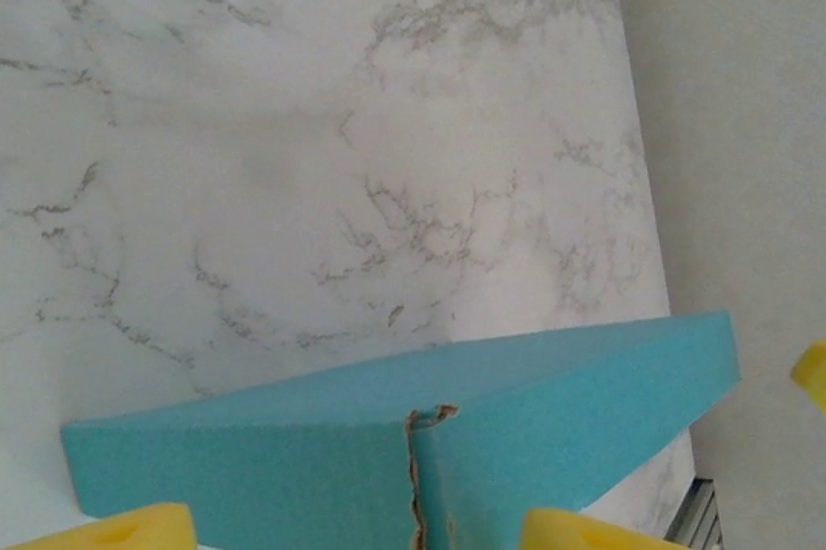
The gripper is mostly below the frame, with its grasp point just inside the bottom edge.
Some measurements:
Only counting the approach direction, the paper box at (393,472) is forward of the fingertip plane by 1 cm.
